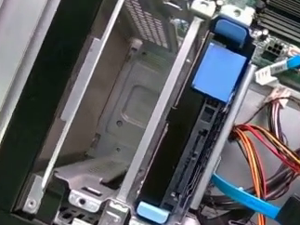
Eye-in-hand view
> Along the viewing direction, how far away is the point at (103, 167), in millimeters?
The point at (103, 167) sits about 290 mm away.
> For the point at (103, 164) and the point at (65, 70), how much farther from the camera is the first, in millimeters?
113 mm farther.
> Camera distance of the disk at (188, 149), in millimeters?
204 mm from the camera.
